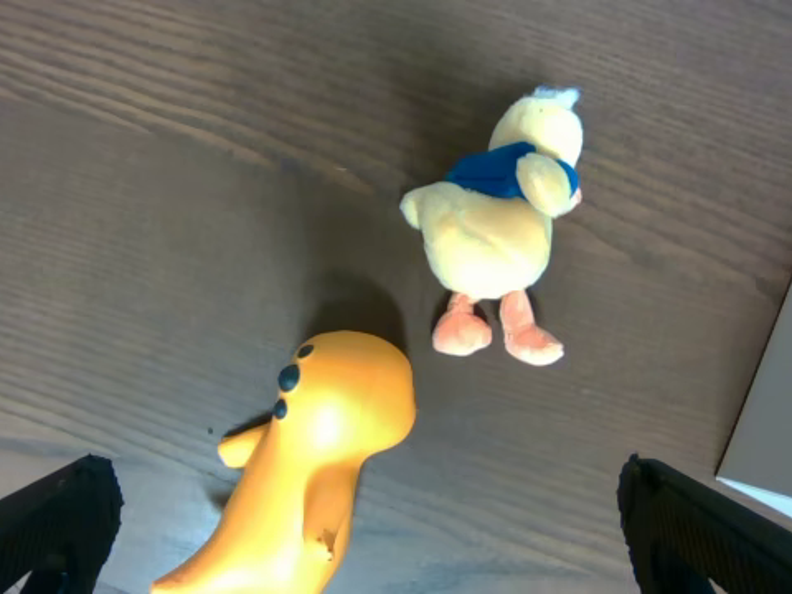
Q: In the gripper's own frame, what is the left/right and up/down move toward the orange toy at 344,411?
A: The sideways and vertical offset from the gripper's axis to the orange toy at 344,411 is 0.3 inches to the left and 3.1 inches down.
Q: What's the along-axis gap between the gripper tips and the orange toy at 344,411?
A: The orange toy at 344,411 lies ahead of the gripper tips, along the gripper axis, by 4.8 inches.
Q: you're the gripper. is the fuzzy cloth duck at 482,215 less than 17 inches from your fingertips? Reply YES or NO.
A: YES
